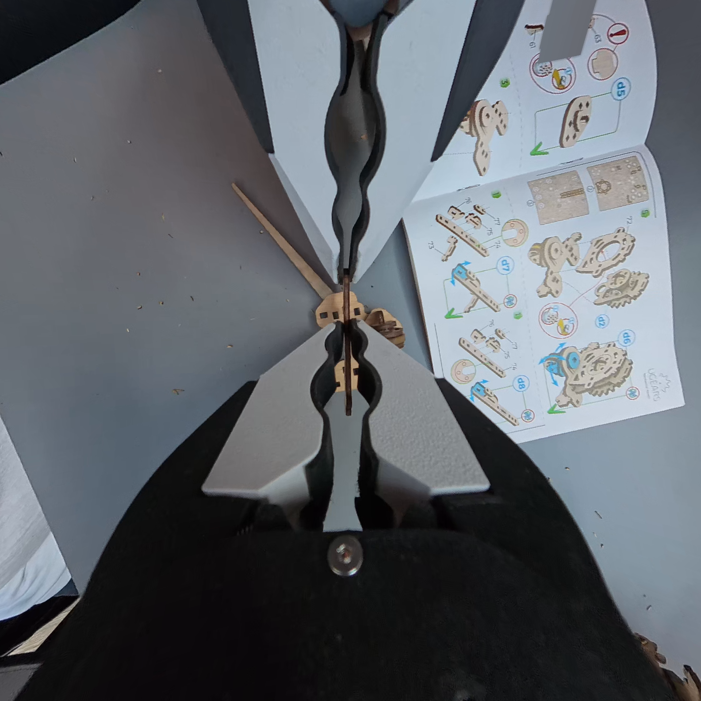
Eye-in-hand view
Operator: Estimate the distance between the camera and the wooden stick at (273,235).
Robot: 16.8 cm
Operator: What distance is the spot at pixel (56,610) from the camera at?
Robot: 51.1 cm
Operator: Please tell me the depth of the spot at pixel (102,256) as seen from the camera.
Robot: 17.2 cm
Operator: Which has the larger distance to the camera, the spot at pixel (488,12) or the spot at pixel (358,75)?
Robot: the spot at pixel (358,75)
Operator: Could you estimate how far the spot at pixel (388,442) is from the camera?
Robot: 7.5 cm
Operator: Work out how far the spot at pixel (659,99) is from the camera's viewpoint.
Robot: 16.2 cm
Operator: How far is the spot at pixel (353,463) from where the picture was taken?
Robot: 18.0 cm
